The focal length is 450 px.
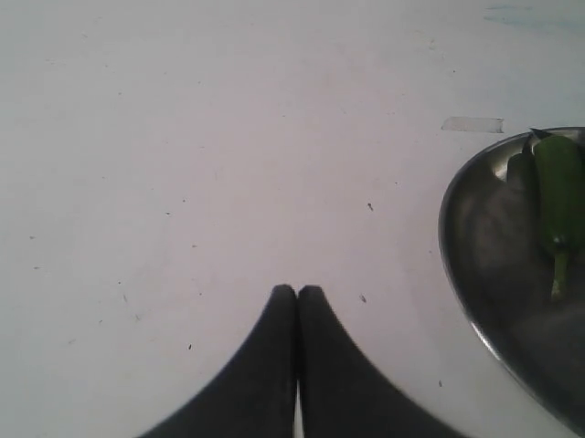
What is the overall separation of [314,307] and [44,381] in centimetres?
19.7

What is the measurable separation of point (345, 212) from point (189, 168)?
128 mm

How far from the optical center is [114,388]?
0.23 metres

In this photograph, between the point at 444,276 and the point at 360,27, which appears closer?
the point at 444,276

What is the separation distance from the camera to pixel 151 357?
0.24 m

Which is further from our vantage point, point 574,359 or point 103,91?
point 103,91

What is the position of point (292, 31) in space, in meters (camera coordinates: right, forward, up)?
(0.002, 0.532, 0.197)

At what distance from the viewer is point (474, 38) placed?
489 mm

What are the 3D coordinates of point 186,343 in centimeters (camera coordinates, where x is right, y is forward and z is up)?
(-5.6, 24.4, -7.8)

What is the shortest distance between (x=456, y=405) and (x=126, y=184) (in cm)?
26.0

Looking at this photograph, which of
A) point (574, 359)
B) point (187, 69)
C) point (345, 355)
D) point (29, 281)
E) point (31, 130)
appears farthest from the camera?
point (187, 69)

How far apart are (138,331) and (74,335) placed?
3.5cm

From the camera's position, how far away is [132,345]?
244 mm

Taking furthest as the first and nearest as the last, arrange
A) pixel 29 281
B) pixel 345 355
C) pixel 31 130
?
pixel 31 130 > pixel 29 281 > pixel 345 355

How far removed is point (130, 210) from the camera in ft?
1.04

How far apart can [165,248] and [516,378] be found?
8.32 inches

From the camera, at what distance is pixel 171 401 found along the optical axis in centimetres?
22.3

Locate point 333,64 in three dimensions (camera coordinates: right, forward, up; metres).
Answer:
(0.044, 0.469, 0.140)

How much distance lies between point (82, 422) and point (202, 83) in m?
0.32

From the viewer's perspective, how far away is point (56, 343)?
0.25 m

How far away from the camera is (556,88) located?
0.41m

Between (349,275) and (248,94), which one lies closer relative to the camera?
(349,275)

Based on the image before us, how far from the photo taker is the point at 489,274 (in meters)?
0.27
